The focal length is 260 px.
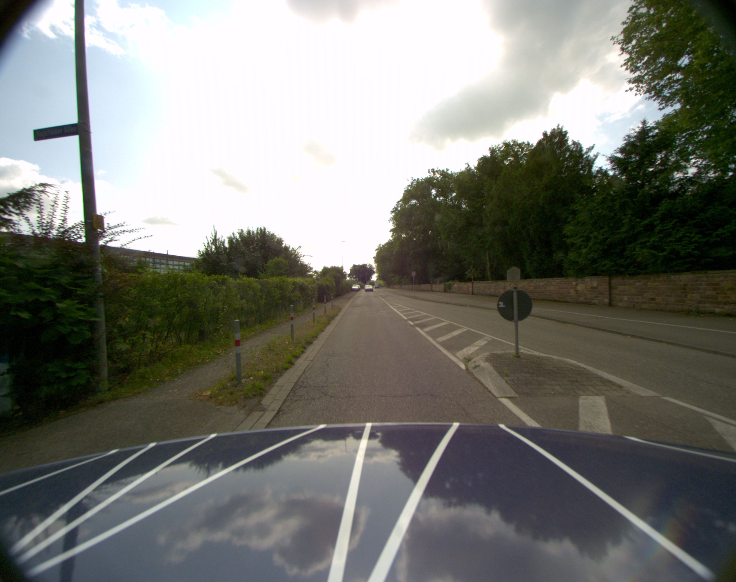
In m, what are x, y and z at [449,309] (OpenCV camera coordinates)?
(4.86, 0.92, 15.62)

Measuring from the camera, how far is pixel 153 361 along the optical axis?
4884 mm

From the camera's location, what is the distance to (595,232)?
14245mm

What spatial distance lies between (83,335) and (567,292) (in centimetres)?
2042

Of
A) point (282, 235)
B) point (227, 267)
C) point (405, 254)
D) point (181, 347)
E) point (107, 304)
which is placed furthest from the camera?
point (405, 254)

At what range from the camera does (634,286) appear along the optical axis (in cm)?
1207

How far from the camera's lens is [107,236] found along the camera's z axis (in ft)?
12.0

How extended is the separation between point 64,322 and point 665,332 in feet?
43.0

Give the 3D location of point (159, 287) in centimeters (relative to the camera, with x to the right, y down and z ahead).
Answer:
(-405, -12, 499)

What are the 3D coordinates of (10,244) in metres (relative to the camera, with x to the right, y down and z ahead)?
(-4.27, -0.59, 3.08)

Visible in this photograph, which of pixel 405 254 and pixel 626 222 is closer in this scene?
pixel 626 222

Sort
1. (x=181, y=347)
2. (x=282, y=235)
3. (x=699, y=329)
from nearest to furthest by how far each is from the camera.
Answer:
(x=181, y=347) < (x=699, y=329) < (x=282, y=235)

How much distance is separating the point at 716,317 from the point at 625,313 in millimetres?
2420

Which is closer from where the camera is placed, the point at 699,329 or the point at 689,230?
the point at 699,329

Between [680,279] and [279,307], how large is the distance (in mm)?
16566

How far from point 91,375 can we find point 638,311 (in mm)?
17967

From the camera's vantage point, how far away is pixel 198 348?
6.20m

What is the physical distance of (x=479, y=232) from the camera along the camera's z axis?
24.8 meters

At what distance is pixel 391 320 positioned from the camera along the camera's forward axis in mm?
11030

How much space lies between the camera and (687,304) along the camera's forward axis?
1014cm

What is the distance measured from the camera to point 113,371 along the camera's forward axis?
386cm

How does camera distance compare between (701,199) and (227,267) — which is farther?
(227,267)

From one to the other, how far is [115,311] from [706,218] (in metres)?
18.2
